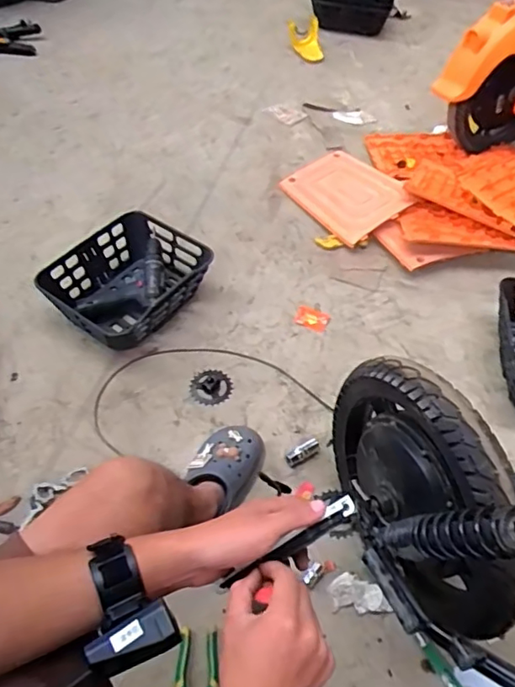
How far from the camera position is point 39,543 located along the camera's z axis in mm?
490

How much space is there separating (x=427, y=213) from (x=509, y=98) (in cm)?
49.3

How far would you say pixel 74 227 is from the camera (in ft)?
4.690

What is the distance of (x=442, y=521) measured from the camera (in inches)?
22.37

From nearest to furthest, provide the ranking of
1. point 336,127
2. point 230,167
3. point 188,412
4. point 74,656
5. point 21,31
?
point 74,656 < point 188,412 < point 230,167 < point 336,127 < point 21,31

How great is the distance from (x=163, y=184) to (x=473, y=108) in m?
0.889

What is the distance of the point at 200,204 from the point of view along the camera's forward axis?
149.1 centimetres

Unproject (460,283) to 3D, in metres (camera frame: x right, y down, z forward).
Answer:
(0.505, -0.149, 1.360)

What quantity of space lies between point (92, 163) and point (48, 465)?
99.5cm

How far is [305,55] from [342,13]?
266mm

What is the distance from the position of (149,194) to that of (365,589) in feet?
3.728

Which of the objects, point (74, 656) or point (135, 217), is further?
point (135, 217)

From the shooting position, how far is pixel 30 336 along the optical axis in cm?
121.5

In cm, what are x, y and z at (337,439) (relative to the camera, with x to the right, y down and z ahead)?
(13.4, 16.3, 92.3)

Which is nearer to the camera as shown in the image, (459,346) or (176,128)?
(459,346)

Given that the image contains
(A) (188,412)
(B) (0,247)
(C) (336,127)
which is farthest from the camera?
(C) (336,127)

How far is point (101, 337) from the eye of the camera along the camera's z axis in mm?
1127

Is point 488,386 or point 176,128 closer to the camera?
point 488,386

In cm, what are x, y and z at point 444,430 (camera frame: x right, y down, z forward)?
(22.1, 10.3, 64.7)

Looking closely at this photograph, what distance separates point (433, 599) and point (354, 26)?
2160 millimetres

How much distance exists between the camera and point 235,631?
43.1 centimetres

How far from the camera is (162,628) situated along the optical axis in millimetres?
431

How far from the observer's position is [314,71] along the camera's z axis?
204.6cm
